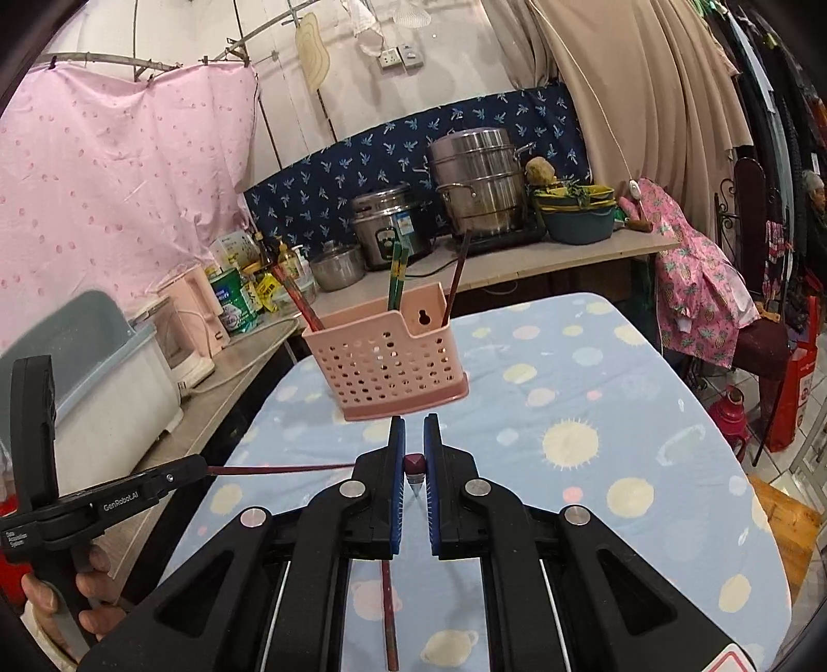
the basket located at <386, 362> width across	7.0 inches.
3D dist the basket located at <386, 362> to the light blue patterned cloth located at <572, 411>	9.2 inches.
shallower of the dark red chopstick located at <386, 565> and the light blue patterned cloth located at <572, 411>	The dark red chopstick.
